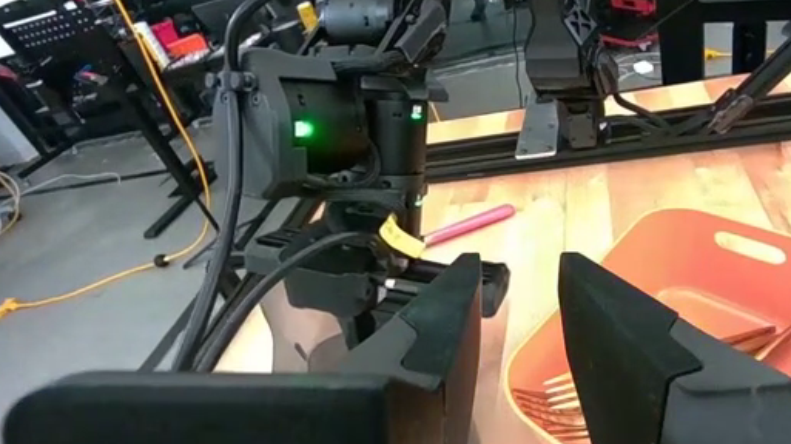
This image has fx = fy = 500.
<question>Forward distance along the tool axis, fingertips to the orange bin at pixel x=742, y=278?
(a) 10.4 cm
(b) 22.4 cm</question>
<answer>(b) 22.4 cm</answer>
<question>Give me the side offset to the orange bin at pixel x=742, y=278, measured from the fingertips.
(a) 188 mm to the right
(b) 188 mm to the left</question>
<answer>(a) 188 mm to the right</answer>
